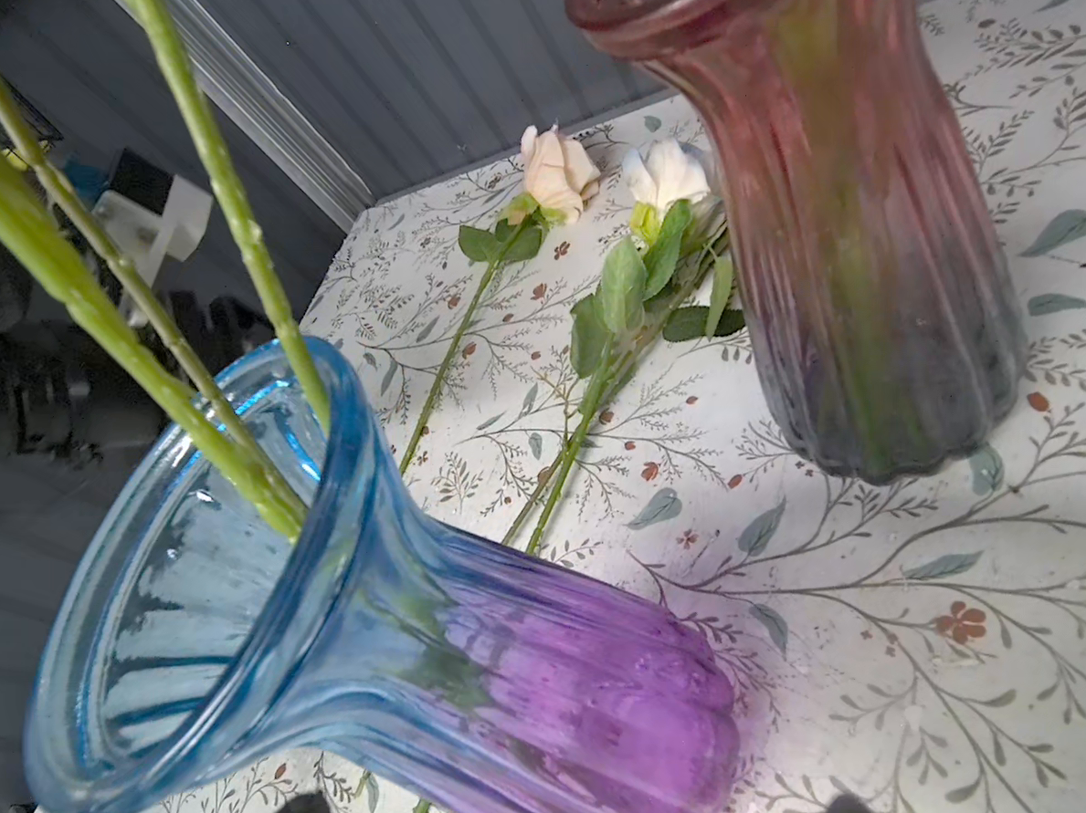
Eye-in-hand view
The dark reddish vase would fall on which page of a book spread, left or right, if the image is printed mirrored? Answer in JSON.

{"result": "left"}

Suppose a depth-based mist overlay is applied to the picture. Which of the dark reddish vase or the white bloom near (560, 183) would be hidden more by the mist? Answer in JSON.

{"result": "the white bloom"}

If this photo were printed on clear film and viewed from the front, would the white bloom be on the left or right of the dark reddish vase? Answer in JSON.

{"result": "left"}

